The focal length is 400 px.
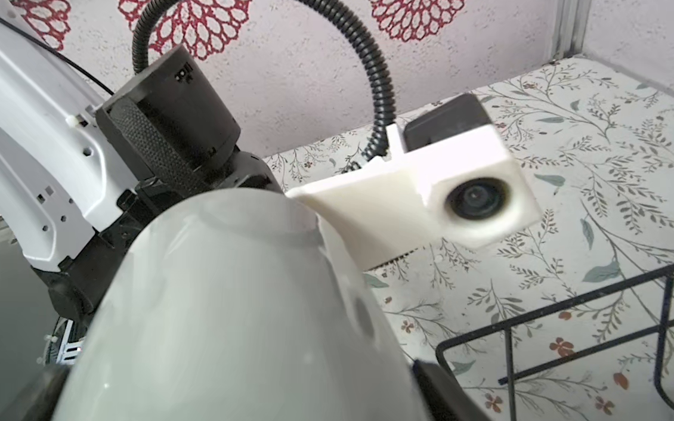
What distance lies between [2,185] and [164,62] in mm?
243

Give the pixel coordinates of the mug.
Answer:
[232,337]

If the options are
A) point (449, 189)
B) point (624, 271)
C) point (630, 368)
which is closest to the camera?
point (449, 189)

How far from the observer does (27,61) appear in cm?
22.4

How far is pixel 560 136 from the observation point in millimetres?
603

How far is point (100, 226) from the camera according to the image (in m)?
0.242

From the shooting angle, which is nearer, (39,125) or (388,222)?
(388,222)

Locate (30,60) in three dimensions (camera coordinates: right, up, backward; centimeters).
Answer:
(-20.8, 9.5, -22.6)

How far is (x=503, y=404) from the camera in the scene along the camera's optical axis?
1.277ft

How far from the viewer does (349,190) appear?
0.545 feet

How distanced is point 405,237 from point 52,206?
13.06 inches

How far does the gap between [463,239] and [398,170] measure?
33 mm

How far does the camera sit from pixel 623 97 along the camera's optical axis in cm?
63.9

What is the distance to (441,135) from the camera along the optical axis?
16.2cm

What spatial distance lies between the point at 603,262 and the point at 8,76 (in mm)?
546

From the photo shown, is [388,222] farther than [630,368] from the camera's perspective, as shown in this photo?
No

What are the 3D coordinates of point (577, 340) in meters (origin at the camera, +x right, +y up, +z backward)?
(0.200, -0.101, -0.422)

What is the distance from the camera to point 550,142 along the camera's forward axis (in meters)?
0.597
